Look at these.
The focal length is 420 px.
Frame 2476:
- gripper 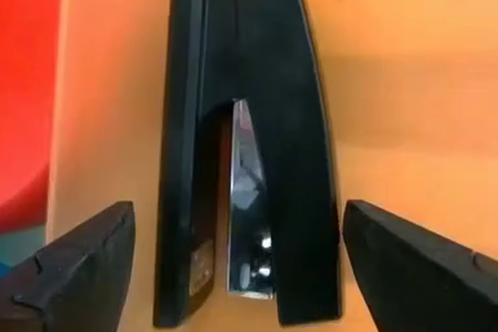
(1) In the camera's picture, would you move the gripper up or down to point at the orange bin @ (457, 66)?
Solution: Up
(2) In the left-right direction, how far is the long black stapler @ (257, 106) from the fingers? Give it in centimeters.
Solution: Right: 0.3 cm
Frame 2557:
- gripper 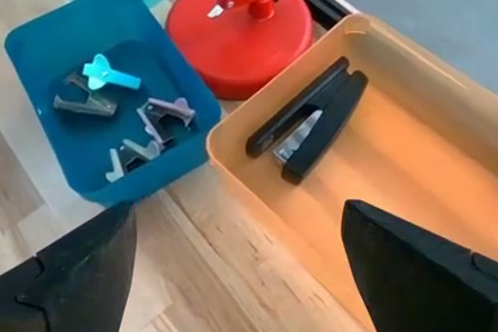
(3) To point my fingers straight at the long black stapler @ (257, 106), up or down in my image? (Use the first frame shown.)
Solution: Up
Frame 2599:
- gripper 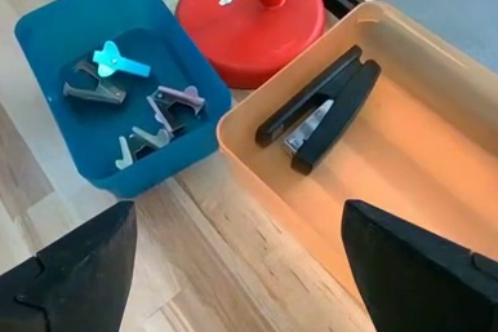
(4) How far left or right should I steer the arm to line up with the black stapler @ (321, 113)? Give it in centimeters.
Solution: Right: 8.4 cm
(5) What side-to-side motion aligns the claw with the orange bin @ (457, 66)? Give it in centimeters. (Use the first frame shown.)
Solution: Right: 6.5 cm
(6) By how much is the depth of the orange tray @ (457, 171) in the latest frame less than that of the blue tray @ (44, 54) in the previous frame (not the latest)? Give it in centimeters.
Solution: 5.6 cm
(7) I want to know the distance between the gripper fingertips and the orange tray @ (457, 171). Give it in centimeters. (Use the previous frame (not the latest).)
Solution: 31.1 cm
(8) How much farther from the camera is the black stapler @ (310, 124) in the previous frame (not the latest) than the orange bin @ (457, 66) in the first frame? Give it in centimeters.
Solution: 22.5 cm
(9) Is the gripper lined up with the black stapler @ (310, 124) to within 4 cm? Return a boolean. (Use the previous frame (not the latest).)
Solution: False
